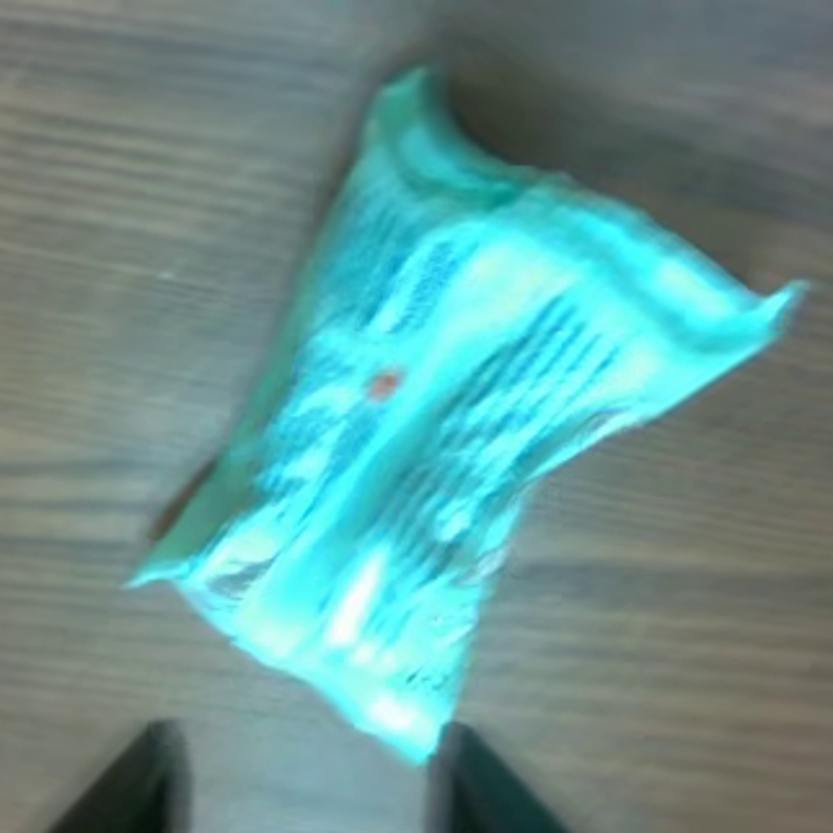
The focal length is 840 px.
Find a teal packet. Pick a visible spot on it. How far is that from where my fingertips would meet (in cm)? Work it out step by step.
Where the fingertips would meet: pixel (303, 770), depth ≈ 9.5 cm
Teal packet: pixel (510, 322), depth ≈ 13.5 cm
Ahead = object depth - fingertip depth = 13.5 - 9.5 = 4.0 cm
Right of the fingertips ≈ 3.3 cm
Down from the fingertips ≈ -5.7 cm
Total distance = sqrt(ahead^2 + right^2 + down^2) = sqrt(4.0^2 + 3.3^2 + (-5.7)^2) = 7.7 cm
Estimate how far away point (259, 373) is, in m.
0.180
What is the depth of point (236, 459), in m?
0.179
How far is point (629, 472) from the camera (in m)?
0.179
